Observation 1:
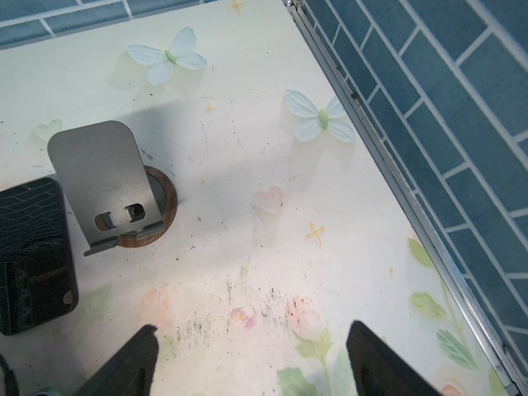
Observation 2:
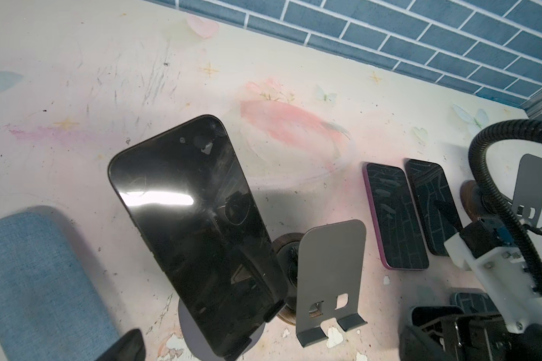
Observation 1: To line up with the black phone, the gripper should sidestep left.
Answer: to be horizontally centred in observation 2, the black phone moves right.
